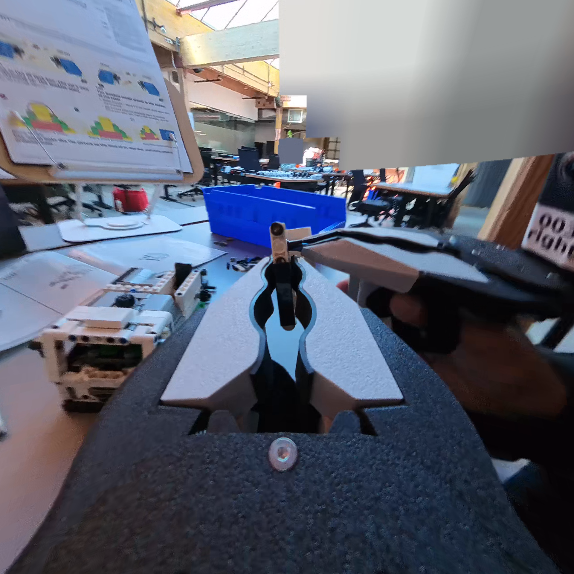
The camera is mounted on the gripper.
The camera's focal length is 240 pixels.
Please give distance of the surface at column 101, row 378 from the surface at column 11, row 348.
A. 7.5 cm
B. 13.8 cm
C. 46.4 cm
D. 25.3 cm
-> B
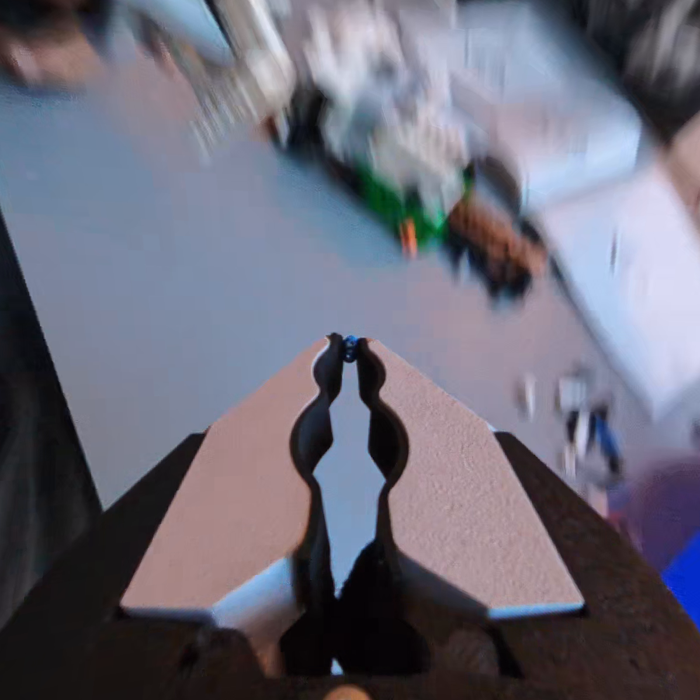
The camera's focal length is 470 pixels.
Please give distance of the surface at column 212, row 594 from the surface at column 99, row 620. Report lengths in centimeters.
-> 1.5 cm
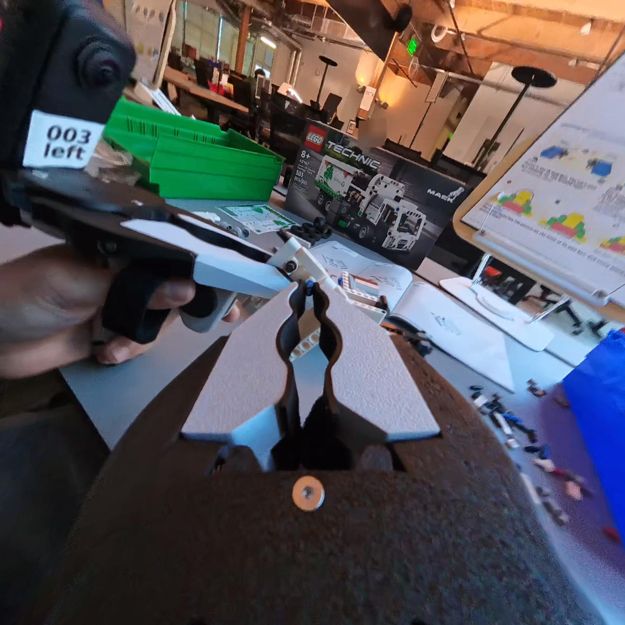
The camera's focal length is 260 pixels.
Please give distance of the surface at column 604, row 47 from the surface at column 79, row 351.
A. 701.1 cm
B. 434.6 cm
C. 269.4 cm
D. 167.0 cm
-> A
